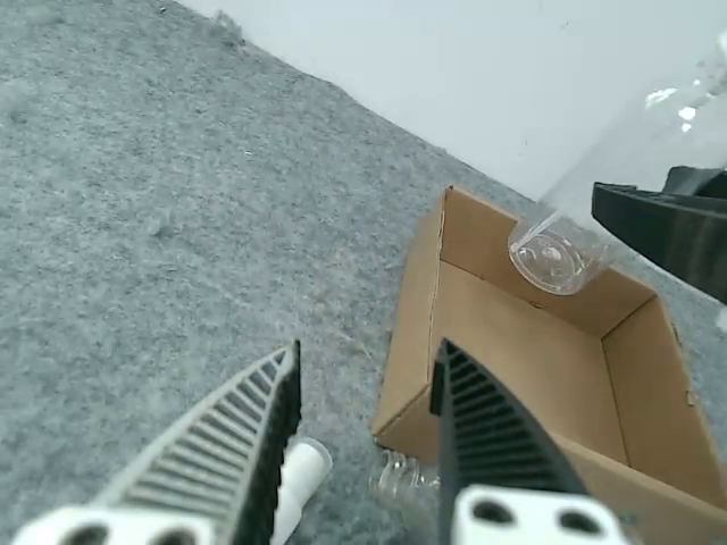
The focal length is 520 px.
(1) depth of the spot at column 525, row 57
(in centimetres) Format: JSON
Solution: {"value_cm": 46.1}
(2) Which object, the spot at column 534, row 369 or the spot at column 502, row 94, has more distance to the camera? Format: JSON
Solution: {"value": "spot at column 502, row 94"}
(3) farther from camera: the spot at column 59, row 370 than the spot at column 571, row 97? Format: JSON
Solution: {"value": false}
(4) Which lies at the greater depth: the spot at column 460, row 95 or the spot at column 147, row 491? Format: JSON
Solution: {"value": "spot at column 460, row 95"}
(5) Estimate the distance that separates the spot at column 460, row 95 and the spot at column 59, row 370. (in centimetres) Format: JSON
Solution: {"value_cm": 41.6}
